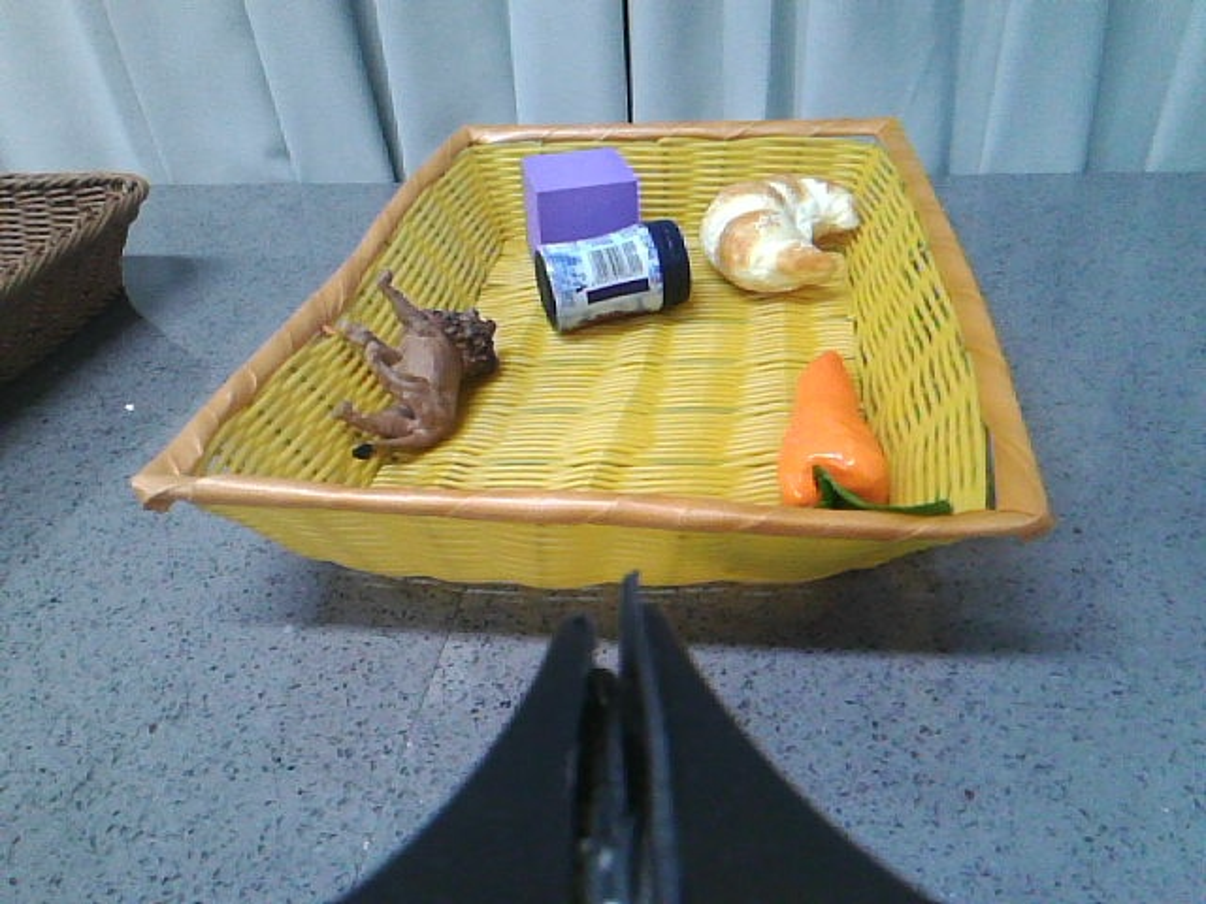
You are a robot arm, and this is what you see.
The object referred to as the bottle is roughly 3.2 inches long.
The width across the bottle works out to 1.7 inches.
